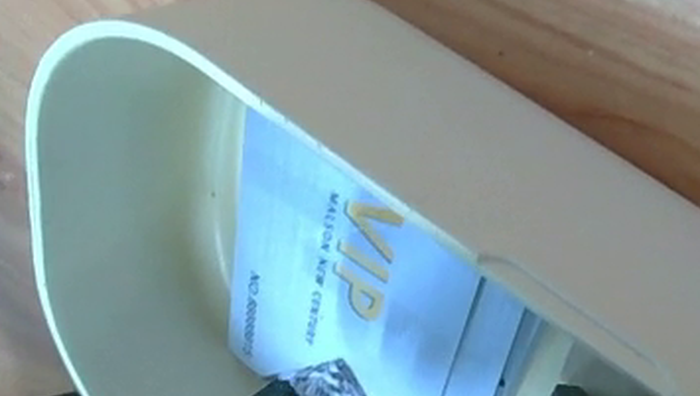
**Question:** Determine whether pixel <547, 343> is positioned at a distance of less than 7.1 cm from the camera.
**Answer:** No

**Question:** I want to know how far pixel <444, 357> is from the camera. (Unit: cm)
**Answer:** 15.0 cm

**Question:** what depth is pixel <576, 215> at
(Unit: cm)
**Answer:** 10.3 cm

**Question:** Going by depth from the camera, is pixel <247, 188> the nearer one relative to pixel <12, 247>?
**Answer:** Yes

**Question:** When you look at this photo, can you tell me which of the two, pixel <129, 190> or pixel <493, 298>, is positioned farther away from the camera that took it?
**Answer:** Pixel <129, 190>

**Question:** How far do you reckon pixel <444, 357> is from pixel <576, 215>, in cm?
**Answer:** 5.5 cm

